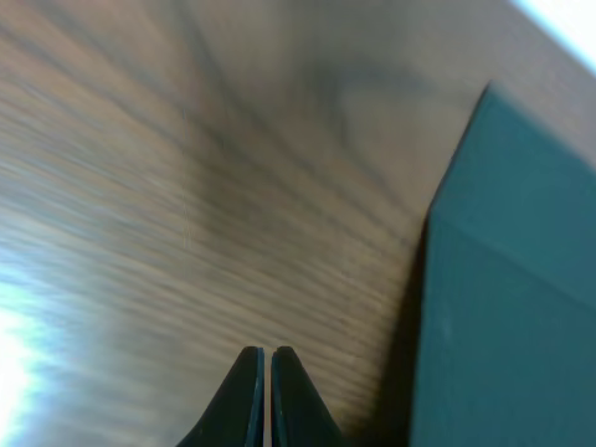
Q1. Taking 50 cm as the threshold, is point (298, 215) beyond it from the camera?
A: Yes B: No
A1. B: No

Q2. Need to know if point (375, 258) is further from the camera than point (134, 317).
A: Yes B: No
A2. A: Yes

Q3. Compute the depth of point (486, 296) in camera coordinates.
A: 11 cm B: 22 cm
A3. B: 22 cm

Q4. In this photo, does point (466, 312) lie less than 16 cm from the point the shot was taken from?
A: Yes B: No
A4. B: No

